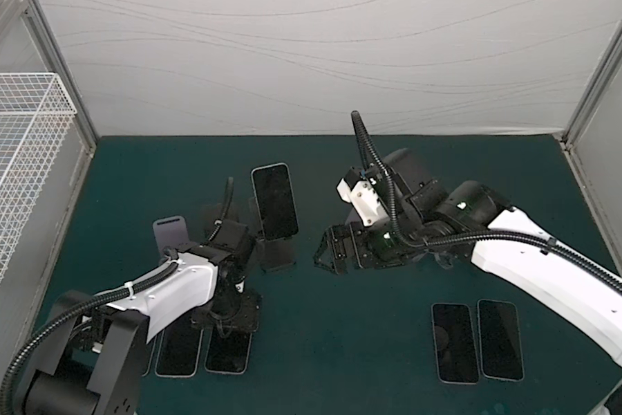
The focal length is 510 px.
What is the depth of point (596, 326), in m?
0.48
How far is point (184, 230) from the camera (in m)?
0.95
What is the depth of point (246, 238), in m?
0.79
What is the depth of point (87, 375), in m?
0.48
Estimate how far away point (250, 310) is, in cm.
83.2
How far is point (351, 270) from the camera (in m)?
0.68
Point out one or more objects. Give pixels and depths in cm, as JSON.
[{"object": "black folding phone stand", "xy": [218, 214], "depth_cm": 95.7}, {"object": "purple round stand", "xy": [170, 232], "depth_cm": 94.7}, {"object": "purple front-right phone", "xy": [453, 325], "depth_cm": 92.2}, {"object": "black back-left phone", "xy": [274, 187], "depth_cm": 95.0}, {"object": "black back-left stand", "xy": [274, 254], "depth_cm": 102.2}]
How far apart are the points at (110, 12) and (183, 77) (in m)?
0.20
